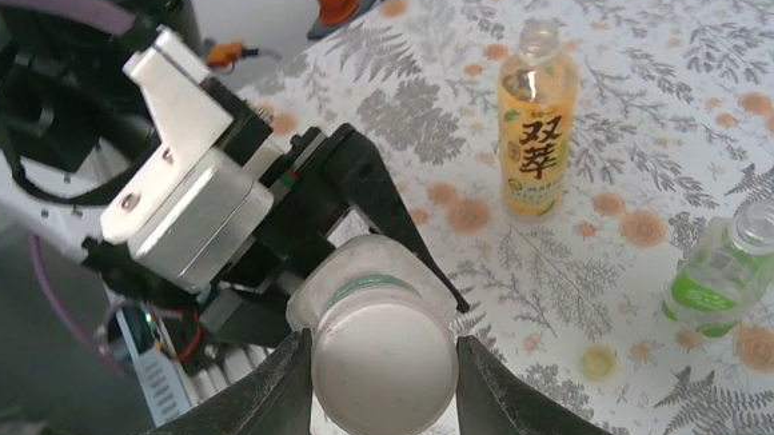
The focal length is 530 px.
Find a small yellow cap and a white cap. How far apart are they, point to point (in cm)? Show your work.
Small yellow cap: at (598, 360), depth ≈ 47.1 cm
White cap: at (380, 366), depth ≈ 13.7 cm
Gap across the image ≈ 19.5 cm
Depth gap = 47.1 - 13.7 = 33.4 cm
Total distance = sqrt(gap across the image^2 + depth gap^2) = sqrt(19.5^2 + 33.4^2) = 38.7 cm
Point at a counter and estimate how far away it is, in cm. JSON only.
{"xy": [658, 79], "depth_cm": 59.4}
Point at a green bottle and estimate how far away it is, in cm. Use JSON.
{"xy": [725, 272], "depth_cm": 36.5}
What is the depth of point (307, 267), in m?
0.252
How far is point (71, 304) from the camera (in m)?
0.617
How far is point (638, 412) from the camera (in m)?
0.446
